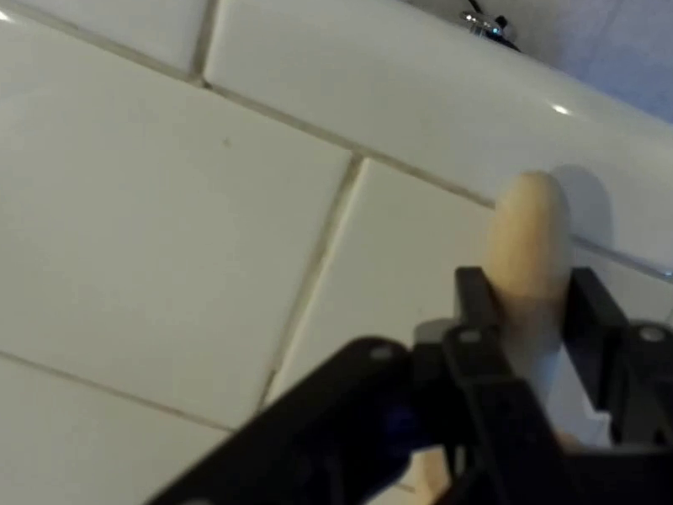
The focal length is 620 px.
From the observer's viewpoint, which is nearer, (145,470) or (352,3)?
(352,3)

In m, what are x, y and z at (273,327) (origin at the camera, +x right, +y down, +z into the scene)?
(-0.020, 0.025, 0.208)

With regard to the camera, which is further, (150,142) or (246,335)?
(246,335)

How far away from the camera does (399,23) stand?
6.64 inches

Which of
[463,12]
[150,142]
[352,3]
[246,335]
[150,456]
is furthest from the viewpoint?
[463,12]

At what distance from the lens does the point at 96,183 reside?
19.6 cm

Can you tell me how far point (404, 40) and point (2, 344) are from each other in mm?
165

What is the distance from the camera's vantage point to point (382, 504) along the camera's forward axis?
229 millimetres

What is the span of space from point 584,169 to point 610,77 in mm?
1006

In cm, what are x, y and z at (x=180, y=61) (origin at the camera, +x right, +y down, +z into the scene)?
(-4.3, -5.3, 17.8)

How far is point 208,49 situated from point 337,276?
7.7cm

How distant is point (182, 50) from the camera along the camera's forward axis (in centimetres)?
17.7

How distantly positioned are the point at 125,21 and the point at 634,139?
0.15 meters

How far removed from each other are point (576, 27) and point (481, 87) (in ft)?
3.25

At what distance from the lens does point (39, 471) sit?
0.24 metres

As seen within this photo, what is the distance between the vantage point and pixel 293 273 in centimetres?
20.0

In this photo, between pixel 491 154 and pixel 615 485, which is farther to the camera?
pixel 491 154

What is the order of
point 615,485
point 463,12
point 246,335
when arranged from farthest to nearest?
point 463,12
point 246,335
point 615,485

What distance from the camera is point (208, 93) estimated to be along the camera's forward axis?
0.18m

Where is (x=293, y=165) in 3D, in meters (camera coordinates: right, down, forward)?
(-0.013, -0.026, 0.186)

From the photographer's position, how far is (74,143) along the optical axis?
192 millimetres

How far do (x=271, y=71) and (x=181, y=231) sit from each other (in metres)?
0.06

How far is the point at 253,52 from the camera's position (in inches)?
6.87
